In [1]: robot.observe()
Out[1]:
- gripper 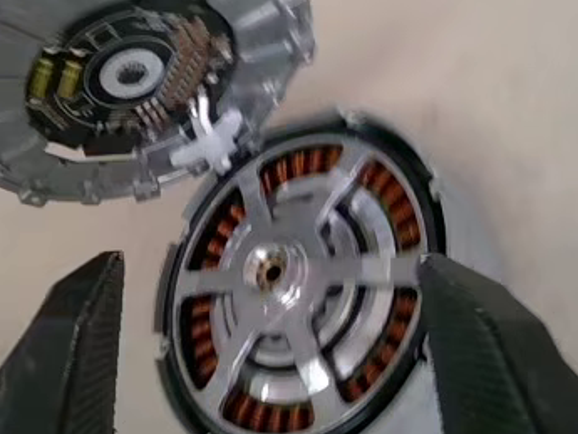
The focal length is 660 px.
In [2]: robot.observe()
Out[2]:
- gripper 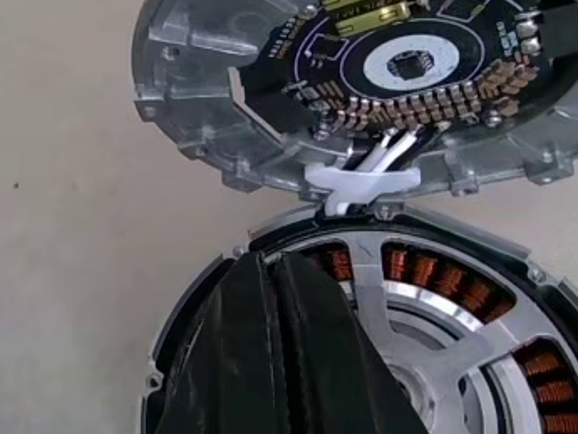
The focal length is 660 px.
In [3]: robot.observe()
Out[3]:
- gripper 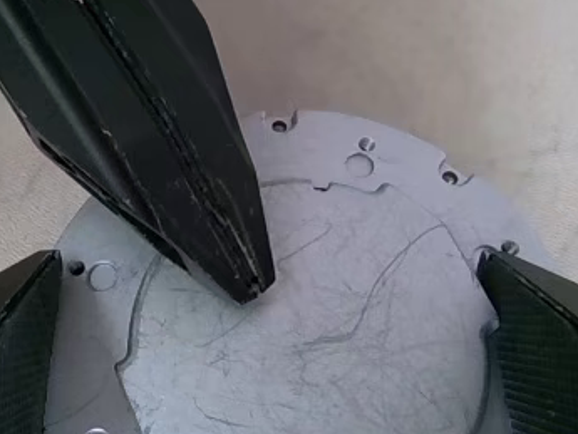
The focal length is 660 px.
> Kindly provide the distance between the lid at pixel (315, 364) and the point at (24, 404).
Roughly 3.9 cm
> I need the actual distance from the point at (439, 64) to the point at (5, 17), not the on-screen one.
Roughly 12.8 cm
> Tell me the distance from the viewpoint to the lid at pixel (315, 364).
Roughly 9.4 cm
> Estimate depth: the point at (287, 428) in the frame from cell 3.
Roughly 9.0 cm
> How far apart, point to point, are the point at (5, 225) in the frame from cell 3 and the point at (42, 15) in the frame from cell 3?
Roughly 8.4 cm
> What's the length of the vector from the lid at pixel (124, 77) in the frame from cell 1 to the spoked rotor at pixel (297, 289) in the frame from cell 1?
Roughly 6.6 cm
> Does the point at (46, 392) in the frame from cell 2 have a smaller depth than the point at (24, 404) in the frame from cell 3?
No
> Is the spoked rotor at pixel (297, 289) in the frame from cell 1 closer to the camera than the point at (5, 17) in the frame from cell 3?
No
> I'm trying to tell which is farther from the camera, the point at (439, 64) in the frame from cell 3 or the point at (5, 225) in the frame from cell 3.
The point at (439, 64) in the frame from cell 3
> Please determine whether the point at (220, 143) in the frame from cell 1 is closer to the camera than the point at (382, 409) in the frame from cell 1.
No
